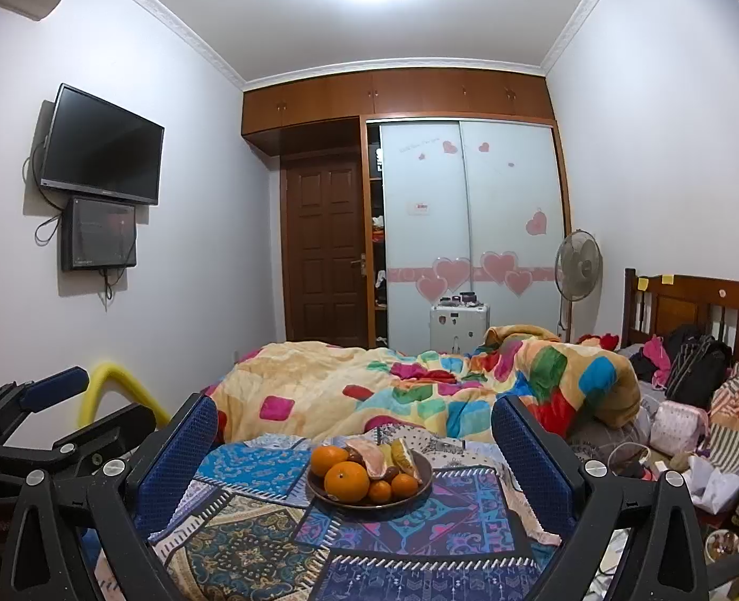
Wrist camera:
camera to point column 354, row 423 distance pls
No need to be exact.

73 cm.

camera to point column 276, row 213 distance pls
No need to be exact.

301 cm.

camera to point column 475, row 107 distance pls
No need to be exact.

210 cm.

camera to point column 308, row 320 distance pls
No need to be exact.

306 cm.

